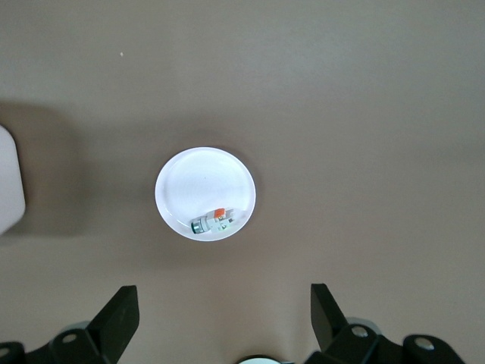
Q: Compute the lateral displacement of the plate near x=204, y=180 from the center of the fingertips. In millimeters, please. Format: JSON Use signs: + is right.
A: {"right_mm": -59}
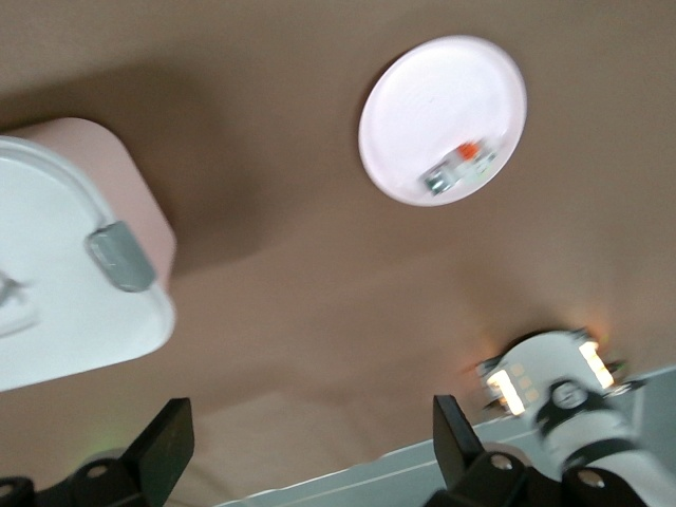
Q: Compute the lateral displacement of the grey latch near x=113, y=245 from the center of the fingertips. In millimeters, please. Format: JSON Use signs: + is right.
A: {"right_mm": -175}
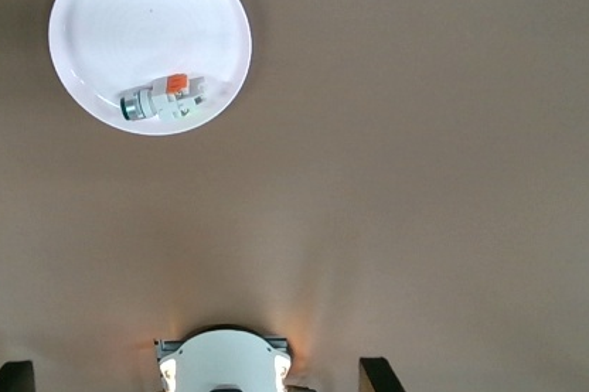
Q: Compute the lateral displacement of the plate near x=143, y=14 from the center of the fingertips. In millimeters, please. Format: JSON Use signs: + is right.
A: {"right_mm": -68}
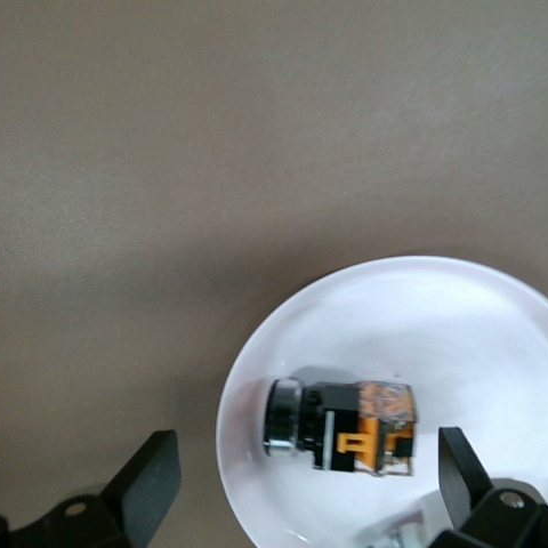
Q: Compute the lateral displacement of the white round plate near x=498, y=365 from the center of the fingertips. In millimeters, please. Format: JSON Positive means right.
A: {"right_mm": 90}
